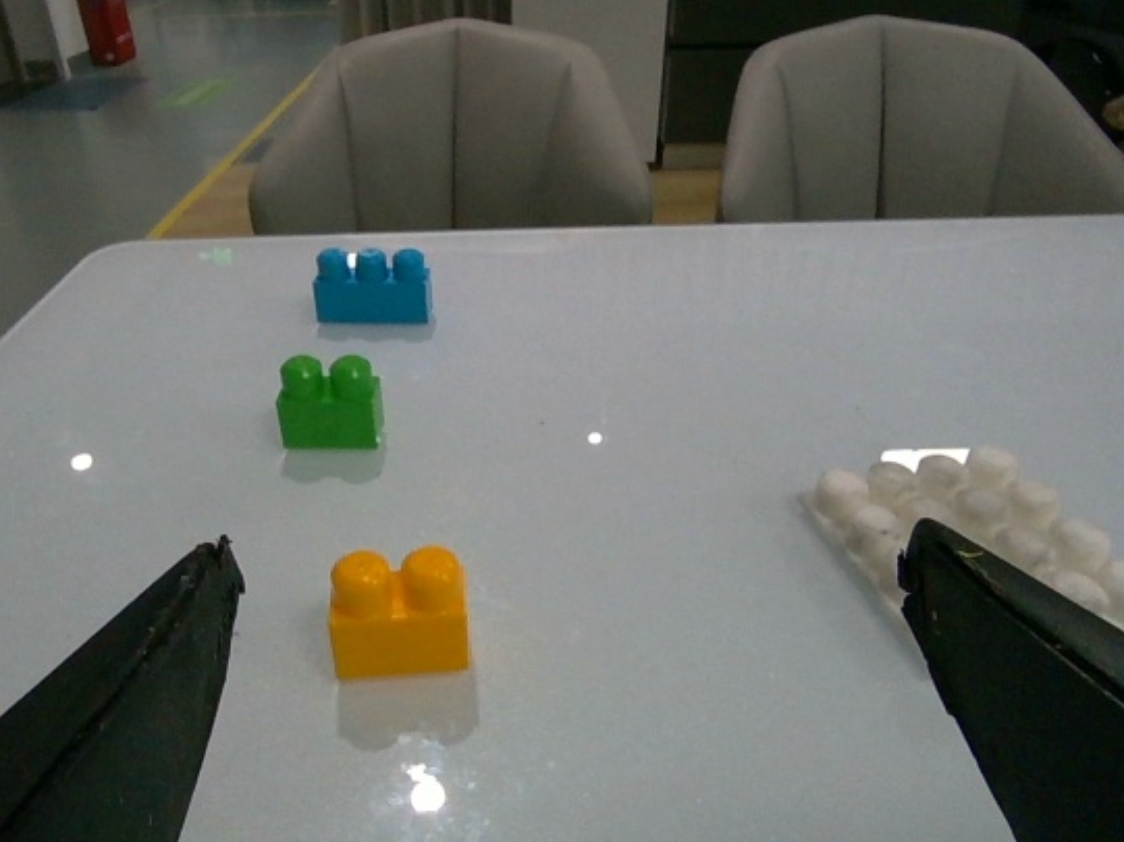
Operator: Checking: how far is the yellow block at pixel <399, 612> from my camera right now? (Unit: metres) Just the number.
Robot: 0.374
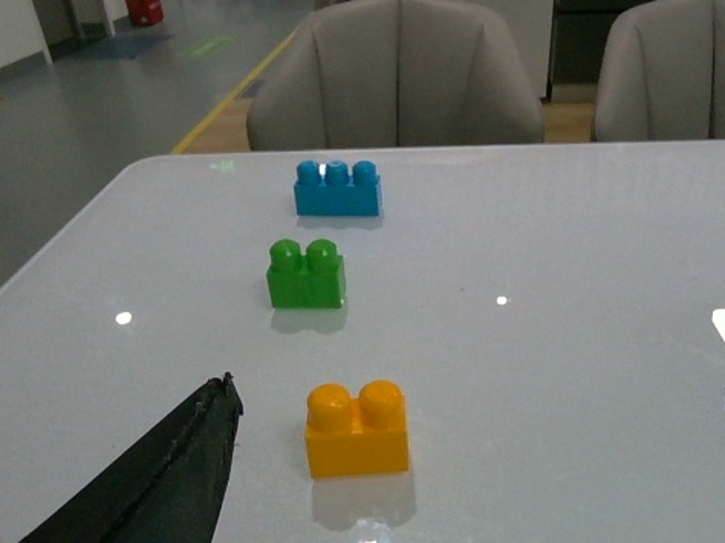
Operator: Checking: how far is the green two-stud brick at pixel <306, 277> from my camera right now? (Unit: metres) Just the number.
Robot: 0.534
